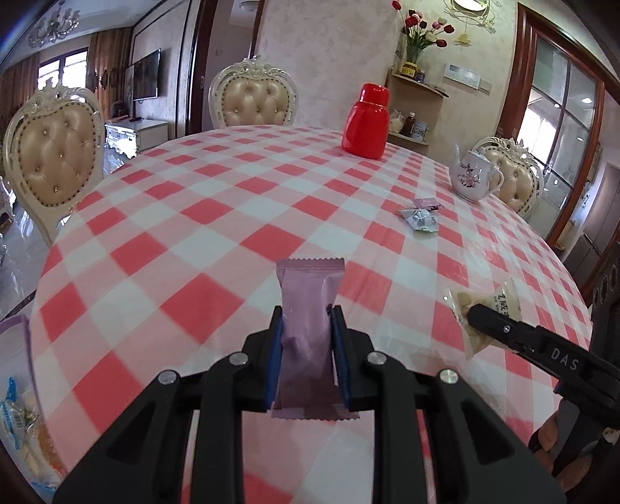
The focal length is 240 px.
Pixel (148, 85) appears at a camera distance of 219.5 centimetres.
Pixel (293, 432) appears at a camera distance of 12.3 centimetres.
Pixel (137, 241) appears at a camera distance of 22.8 centimetres.
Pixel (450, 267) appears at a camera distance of 29.9 centimetres.
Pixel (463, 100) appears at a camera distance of 105.1 centimetres.
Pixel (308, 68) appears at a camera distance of 119.7 centimetres.
